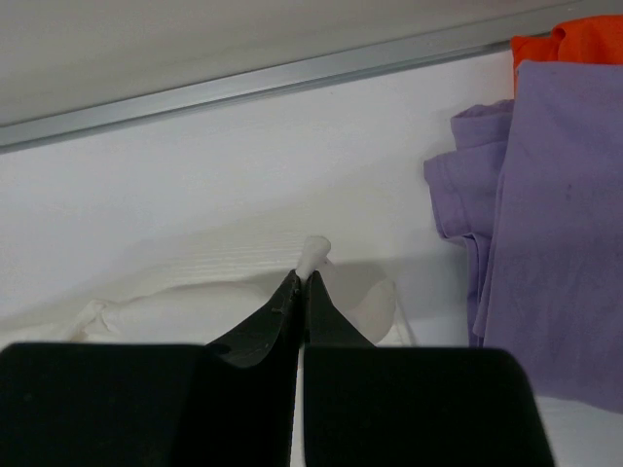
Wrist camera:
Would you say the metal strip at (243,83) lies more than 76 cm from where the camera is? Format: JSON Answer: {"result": false}
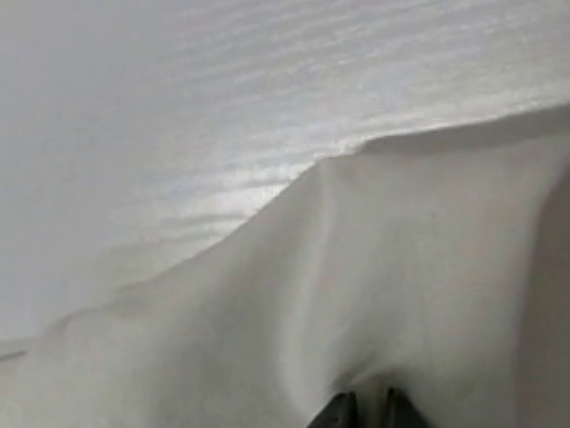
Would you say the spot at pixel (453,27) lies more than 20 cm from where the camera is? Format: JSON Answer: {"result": false}
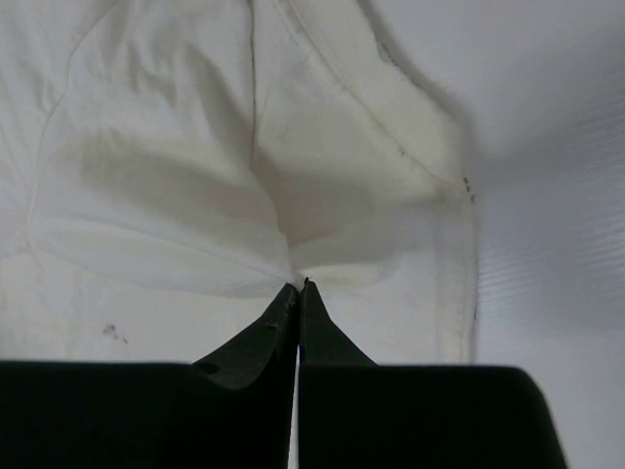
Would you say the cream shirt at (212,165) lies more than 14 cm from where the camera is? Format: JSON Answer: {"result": true}
